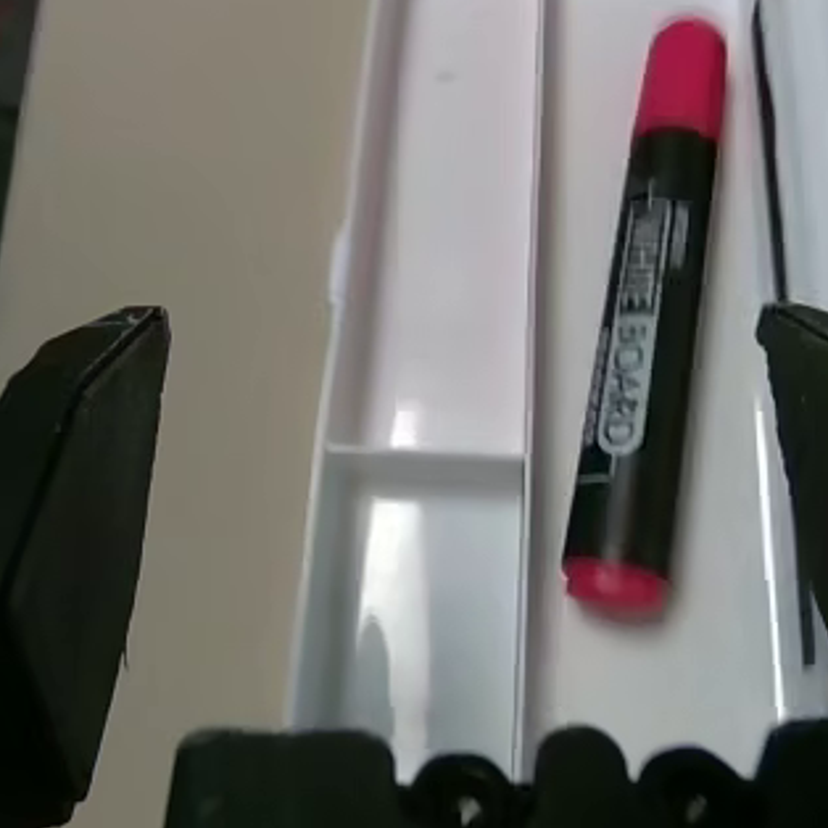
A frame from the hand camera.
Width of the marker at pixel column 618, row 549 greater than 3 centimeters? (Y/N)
N
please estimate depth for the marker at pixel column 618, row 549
16.6 centimeters
